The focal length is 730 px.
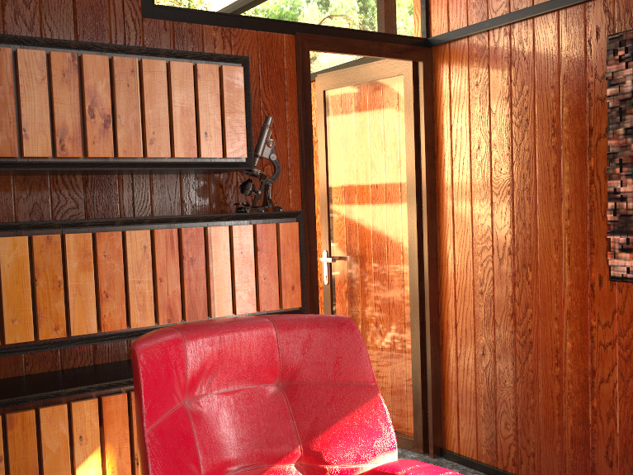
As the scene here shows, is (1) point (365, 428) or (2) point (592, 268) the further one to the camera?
(2) point (592, 268)

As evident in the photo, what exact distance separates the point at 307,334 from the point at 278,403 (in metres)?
0.18

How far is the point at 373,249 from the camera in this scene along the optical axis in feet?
12.1

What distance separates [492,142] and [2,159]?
1960mm

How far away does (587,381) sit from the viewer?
111 inches

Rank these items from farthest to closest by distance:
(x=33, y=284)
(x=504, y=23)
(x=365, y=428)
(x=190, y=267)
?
(x=504, y=23) → (x=190, y=267) → (x=33, y=284) → (x=365, y=428)

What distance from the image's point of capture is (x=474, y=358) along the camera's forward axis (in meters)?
3.29

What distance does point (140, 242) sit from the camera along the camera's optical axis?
2.32 metres

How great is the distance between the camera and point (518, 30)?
9.85ft

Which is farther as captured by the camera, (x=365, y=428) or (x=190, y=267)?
(x=190, y=267)

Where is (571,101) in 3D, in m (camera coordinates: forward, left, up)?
(2.81, -0.97, 0.52)

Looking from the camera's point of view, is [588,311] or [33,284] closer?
[33,284]

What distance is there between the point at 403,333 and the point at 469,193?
77 cm

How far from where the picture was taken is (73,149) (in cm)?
220

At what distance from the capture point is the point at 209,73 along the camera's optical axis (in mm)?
2449

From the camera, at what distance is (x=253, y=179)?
2.91m

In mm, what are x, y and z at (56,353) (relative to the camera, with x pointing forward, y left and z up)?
(2489, 892, -399)

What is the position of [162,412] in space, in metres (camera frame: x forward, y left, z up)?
(1.47, 0.31, -0.35)

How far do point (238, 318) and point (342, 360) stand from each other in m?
0.27

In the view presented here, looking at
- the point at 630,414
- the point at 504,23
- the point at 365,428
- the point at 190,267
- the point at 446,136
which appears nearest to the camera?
the point at 365,428

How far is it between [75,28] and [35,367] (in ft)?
3.81

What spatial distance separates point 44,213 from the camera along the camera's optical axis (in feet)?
8.08

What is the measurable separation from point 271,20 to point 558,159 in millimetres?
1262
